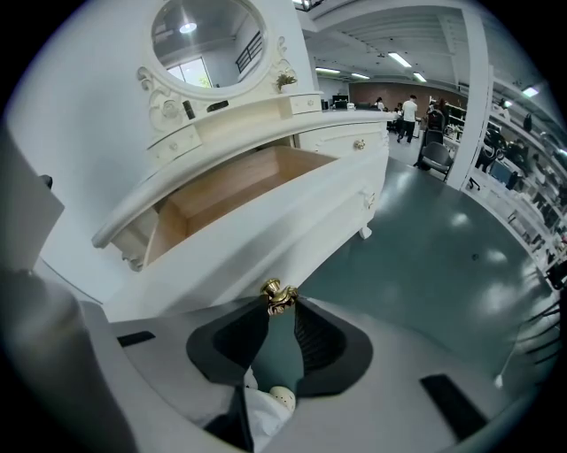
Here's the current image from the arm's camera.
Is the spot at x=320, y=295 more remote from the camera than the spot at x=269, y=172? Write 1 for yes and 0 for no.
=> 1
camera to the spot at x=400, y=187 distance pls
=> 114.6 centimetres
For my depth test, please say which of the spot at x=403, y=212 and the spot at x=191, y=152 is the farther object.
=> The spot at x=403, y=212
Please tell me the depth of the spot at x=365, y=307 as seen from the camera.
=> 60.4 centimetres
